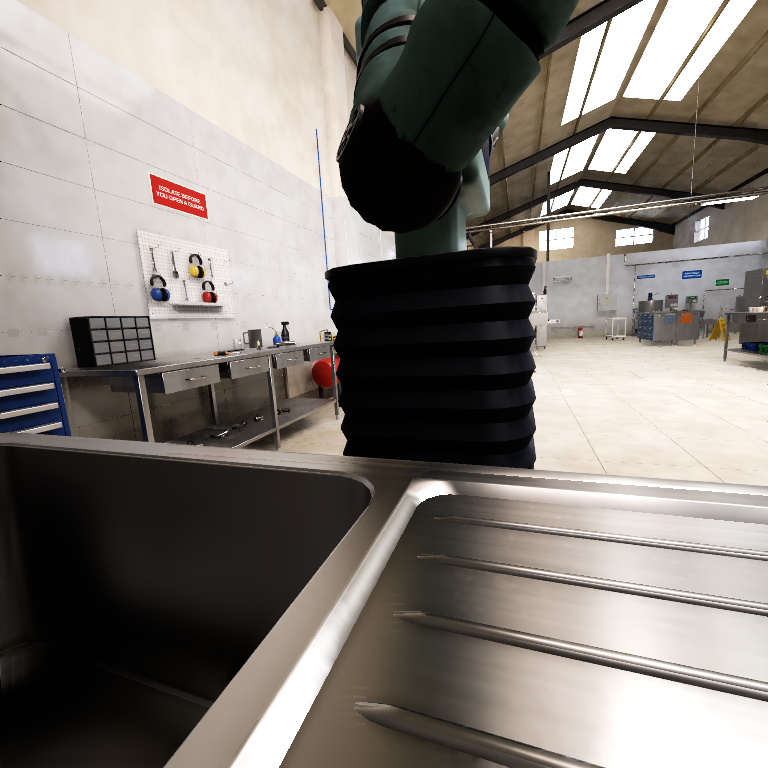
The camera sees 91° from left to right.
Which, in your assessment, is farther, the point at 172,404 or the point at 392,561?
the point at 172,404

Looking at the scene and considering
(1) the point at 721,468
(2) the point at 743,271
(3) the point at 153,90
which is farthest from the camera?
(2) the point at 743,271

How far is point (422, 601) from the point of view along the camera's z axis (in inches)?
7.19

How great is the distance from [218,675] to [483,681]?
1.344ft

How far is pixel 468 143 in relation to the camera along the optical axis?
0.782 ft

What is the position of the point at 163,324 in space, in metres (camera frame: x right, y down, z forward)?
(-1.686, -0.455, 2.891)

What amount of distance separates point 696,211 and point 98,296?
2331.2 cm

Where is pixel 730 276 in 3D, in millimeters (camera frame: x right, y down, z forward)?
(12033, -3733, 13126)

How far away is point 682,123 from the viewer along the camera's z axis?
1089.8cm

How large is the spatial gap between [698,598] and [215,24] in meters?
4.913

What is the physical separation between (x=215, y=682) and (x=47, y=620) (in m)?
0.286

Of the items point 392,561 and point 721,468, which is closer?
point 392,561

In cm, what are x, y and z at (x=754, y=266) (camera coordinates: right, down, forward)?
(1261.6, -400.1, 1287.1)

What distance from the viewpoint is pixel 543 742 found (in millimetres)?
120

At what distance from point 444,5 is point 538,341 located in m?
11.637

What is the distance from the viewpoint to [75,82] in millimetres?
2314

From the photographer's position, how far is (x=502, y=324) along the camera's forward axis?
1.811 ft

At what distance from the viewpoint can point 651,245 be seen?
20659mm

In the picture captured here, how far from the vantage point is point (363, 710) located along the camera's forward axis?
5.20 inches

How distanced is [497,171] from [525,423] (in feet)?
48.556

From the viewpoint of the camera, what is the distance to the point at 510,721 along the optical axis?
0.127 m

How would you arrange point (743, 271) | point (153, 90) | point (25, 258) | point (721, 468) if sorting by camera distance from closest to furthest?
point (25, 258) → point (721, 468) → point (153, 90) → point (743, 271)

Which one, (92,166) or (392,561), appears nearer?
(392,561)
